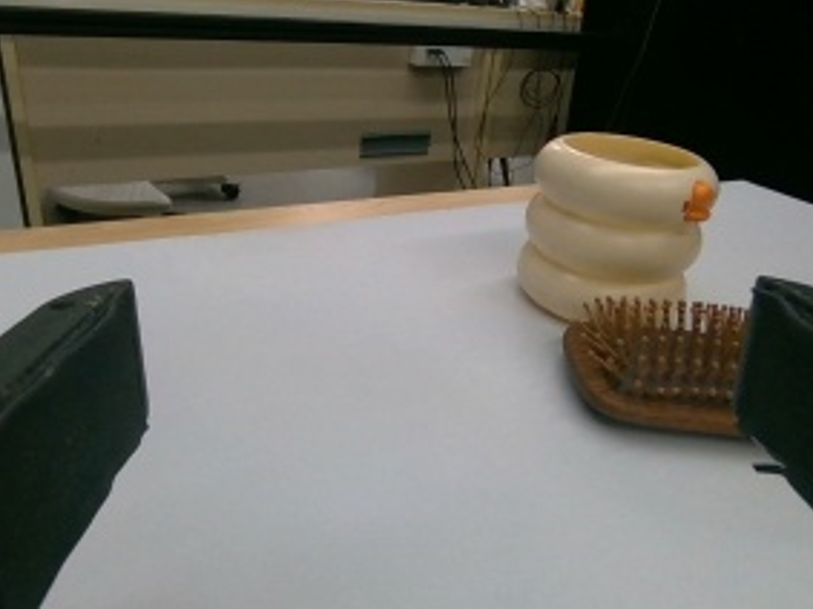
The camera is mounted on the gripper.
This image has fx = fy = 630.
Query: When the cream holder located at (621, 205) is dragged toward the photo's centre, which side of it leads, left or right?
Result: Left.
Query: If you covered the left half of this photo with your hand, would most of the cream holder located at (621, 205) still be visible?
Result: Yes.
